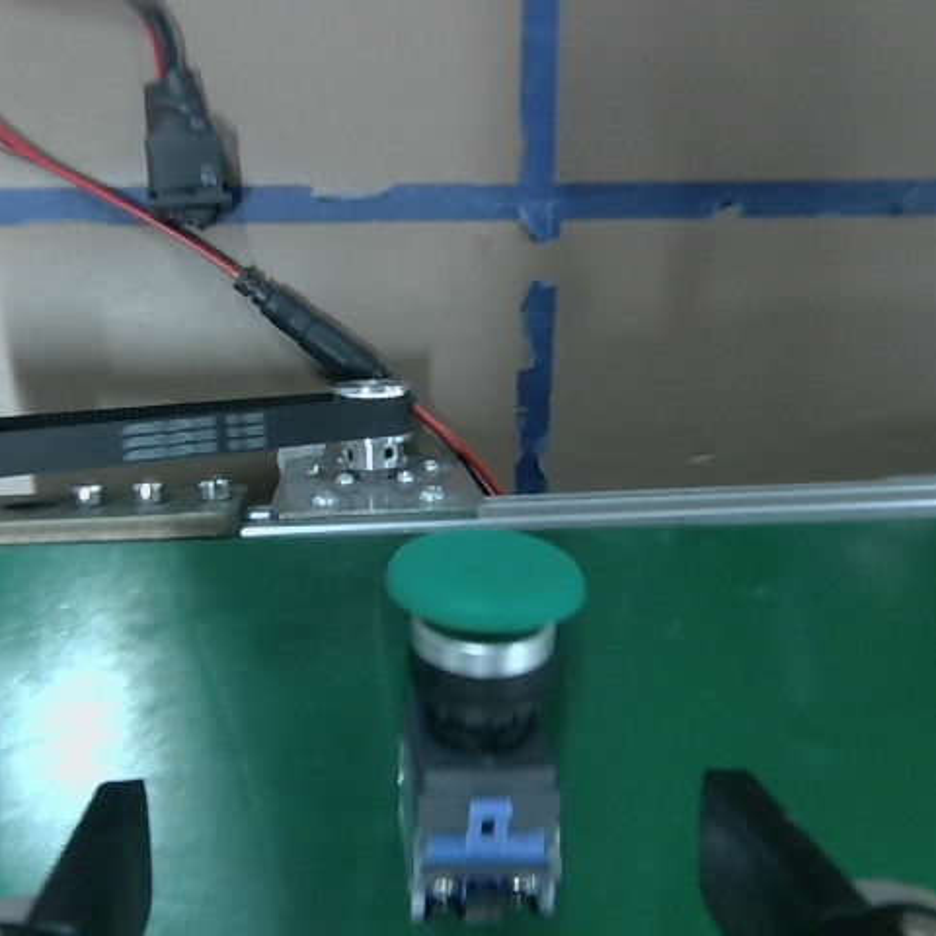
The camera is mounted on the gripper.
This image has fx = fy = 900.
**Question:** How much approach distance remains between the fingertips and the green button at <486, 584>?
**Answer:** Close to 34 mm.

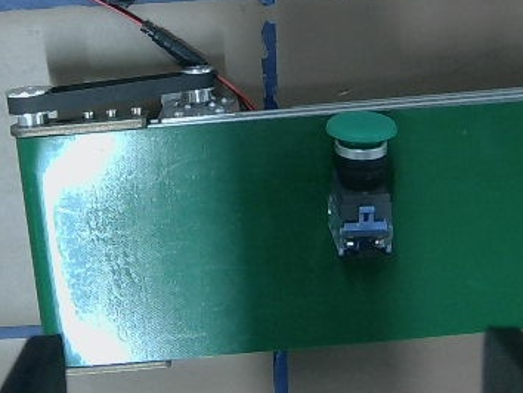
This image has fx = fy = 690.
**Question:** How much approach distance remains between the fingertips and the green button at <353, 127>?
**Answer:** Close to 237 mm.

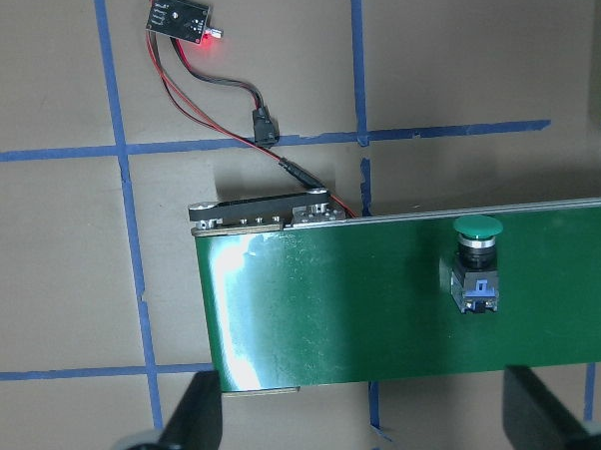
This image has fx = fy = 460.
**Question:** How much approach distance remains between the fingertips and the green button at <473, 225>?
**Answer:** Close to 225 mm.

